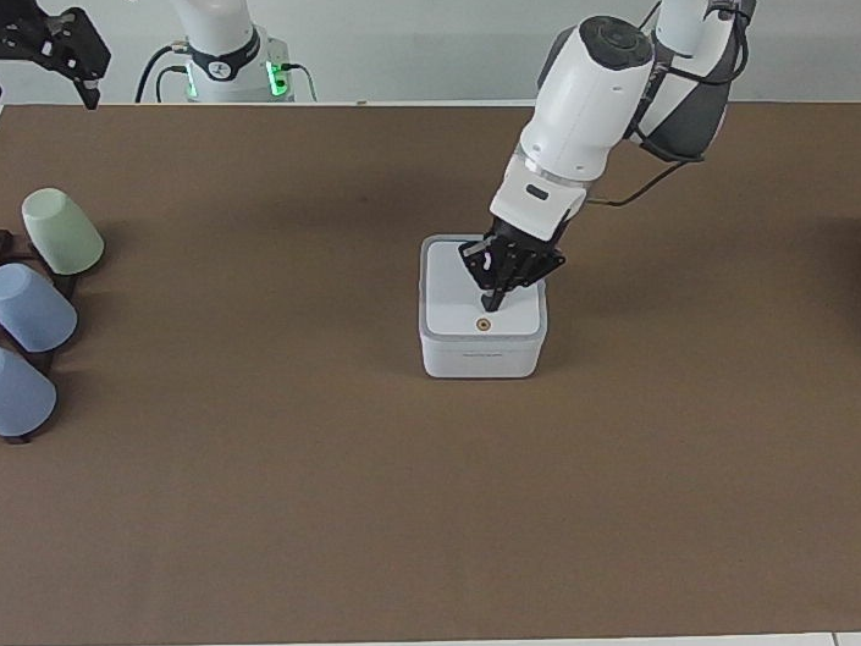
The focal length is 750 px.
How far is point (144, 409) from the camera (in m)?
0.919
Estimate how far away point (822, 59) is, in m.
2.039
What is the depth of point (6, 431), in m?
0.873
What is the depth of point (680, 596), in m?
0.807
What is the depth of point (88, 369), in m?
0.948
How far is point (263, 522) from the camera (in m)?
0.843
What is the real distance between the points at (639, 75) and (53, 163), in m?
0.927
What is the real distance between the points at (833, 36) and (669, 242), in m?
1.235
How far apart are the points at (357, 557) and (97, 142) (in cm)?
76.6
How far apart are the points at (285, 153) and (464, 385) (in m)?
0.484
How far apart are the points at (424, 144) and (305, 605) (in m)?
0.678
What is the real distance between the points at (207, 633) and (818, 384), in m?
0.775
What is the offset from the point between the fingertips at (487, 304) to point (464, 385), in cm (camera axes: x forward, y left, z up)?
6.1, 2.7, -10.6
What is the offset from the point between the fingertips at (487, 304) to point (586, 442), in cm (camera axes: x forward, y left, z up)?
2.1, -12.0, -16.8
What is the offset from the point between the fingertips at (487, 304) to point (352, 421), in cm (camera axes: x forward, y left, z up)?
3.2, 16.5, -14.6
